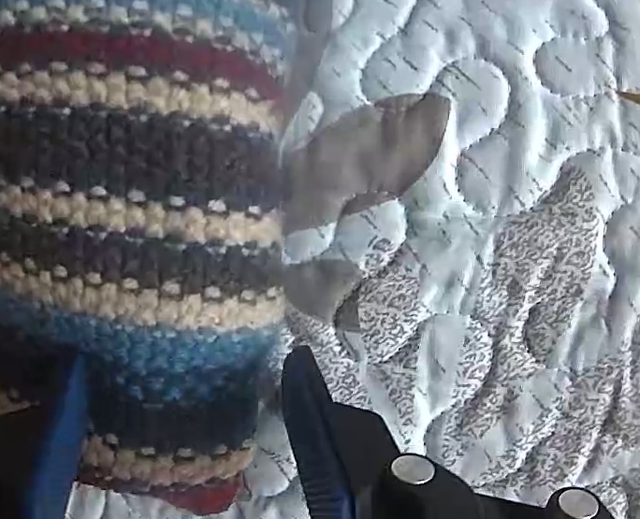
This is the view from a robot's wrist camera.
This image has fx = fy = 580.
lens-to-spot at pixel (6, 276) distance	111 millimetres
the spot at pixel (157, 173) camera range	105 millimetres
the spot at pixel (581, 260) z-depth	124 millimetres
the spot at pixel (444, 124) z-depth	140 millimetres
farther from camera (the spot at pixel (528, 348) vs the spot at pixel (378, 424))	the spot at pixel (528, 348)
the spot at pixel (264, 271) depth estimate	121 millimetres
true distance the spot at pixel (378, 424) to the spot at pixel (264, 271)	42 millimetres
